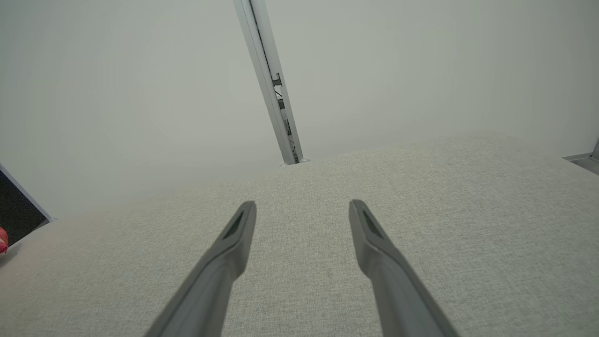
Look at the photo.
Prompt: depth from camera for point (233,87)
Response: approx. 63.7 centimeters

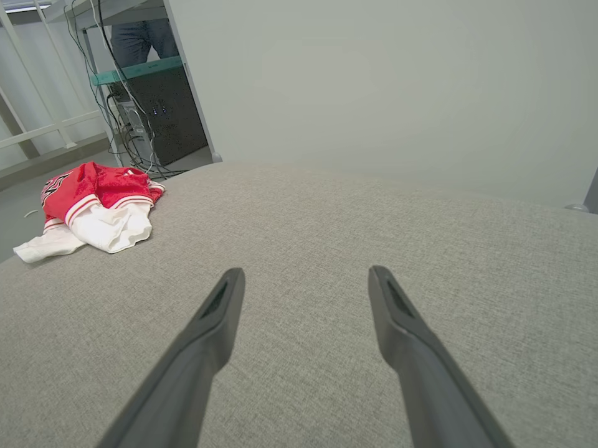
Prompt: depth from camera for point (90,206)
Response: approx. 37.3 centimeters

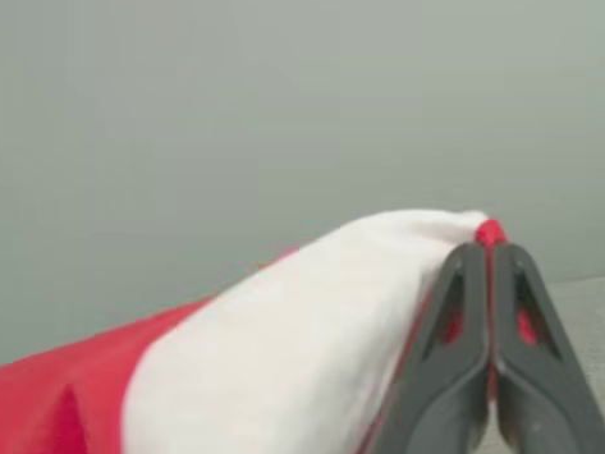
Prompt: depth from camera for point (122,31)
Response: approx. 54.0 centimeters

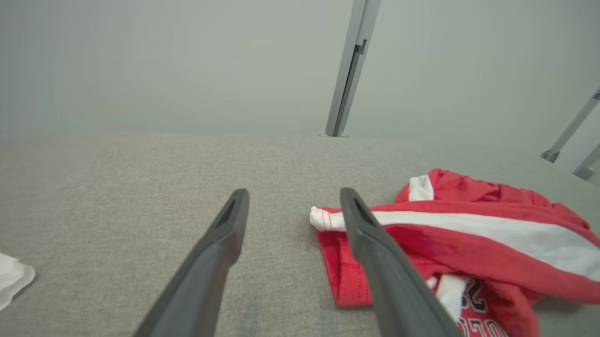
Prompt: depth from camera for point (346,27)
Response: approx. 54.8 centimeters

